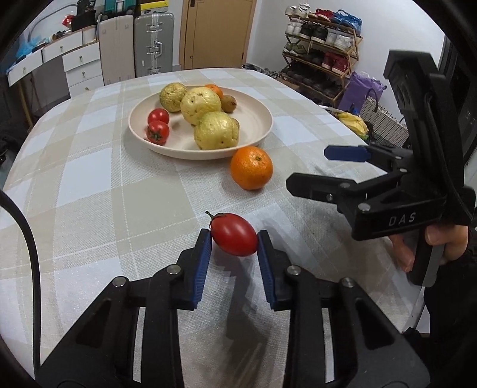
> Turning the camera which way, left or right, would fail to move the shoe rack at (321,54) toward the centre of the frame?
Left
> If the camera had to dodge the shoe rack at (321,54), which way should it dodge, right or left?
Left
